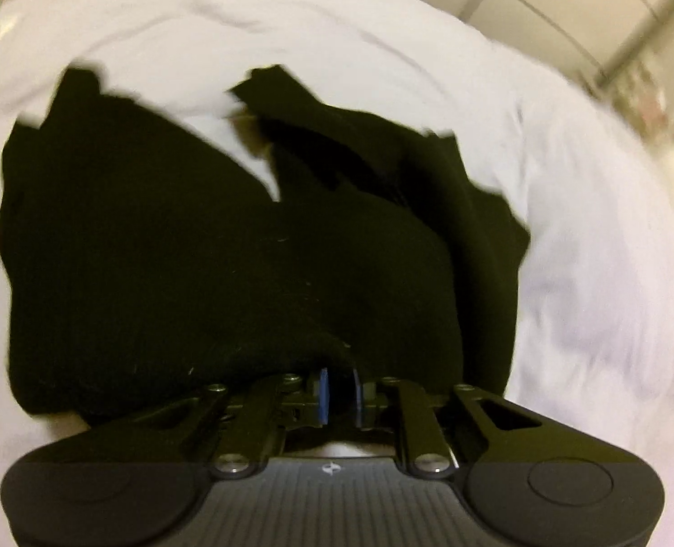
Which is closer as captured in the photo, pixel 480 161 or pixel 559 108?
pixel 480 161

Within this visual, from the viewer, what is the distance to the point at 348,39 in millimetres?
359

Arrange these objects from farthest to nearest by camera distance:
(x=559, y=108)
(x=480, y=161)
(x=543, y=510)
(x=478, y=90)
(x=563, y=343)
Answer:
(x=559, y=108) > (x=478, y=90) > (x=480, y=161) > (x=563, y=343) > (x=543, y=510)

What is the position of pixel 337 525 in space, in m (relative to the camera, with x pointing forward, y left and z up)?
(0.041, 0.000, -0.039)

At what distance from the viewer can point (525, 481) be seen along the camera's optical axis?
0.148 feet

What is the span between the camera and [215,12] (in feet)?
0.999

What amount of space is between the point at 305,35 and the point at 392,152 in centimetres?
21.9

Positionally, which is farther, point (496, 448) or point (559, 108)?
point (559, 108)

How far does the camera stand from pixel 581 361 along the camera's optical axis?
251 millimetres

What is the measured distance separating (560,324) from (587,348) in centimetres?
4.5

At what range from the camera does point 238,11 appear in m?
0.314

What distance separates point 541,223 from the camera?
1.027 feet

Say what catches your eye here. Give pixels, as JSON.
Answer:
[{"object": "garment", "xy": [200, 275]}]

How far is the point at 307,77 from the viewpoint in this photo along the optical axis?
0.976 ft

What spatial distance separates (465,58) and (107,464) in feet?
2.180

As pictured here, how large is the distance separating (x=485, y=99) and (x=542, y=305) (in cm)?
31.7

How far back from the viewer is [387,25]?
42.3cm

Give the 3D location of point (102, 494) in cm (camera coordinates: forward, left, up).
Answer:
(3.8, 4.1, -3.8)
